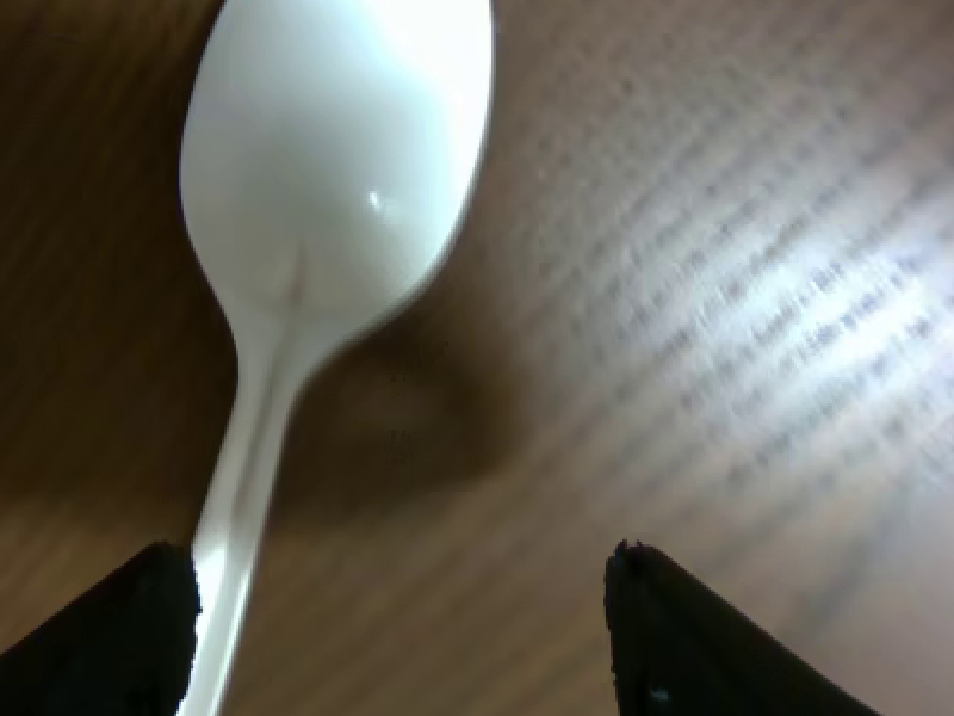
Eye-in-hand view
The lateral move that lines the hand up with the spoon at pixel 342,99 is 0.6 centimeters left.
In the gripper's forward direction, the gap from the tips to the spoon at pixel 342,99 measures 3.1 centimeters.
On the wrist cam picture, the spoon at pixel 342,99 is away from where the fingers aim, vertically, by 5.3 centimeters up.
